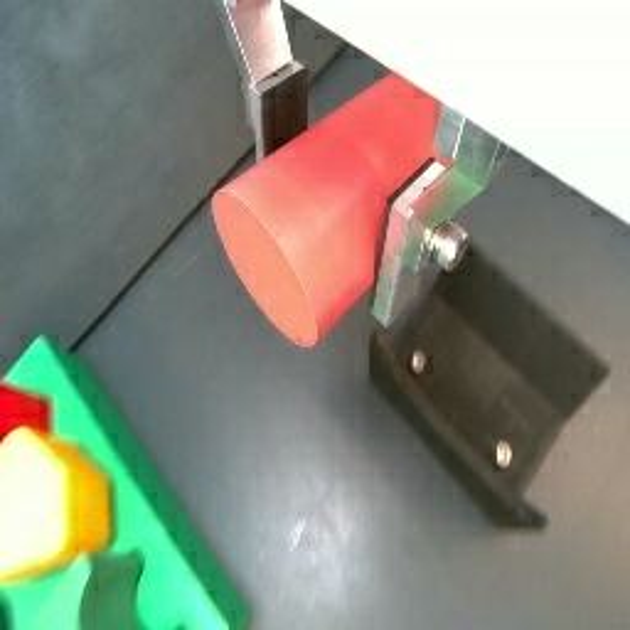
Is the point at (x=124, y=358) in excess of 20 centimetres from the lens? (Y/N)

Y

camera to the point at (x=262, y=530) distance pls
(in cm) Round it. Spell it out.

Twenty-nine centimetres

depth from camera for the point at (x=271, y=495)
(in cm) Round it. Spell it out.

Twenty-nine centimetres

Report the depth value at the point at (x=577, y=311). (in cm) Round it. Spell it out.

Thirty centimetres

